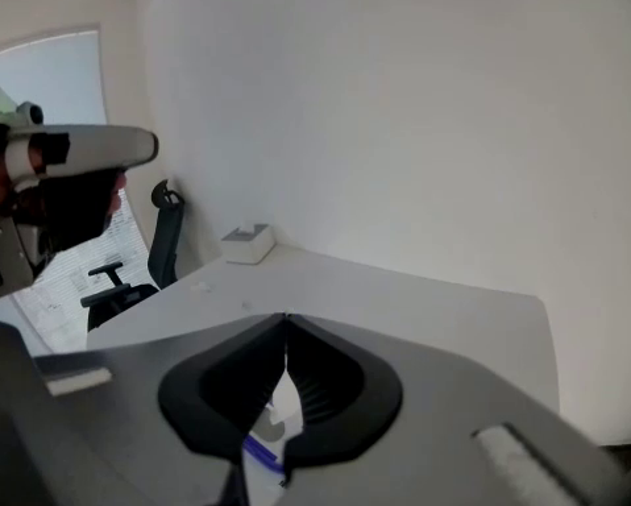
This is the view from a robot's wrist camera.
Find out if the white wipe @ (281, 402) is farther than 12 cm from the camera Yes
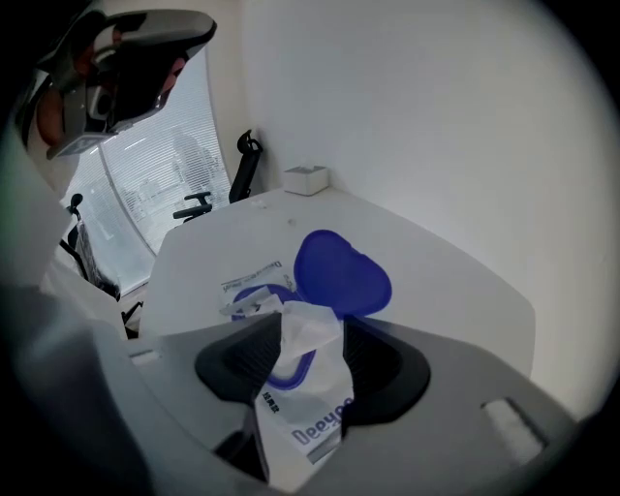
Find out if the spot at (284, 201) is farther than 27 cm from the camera Yes
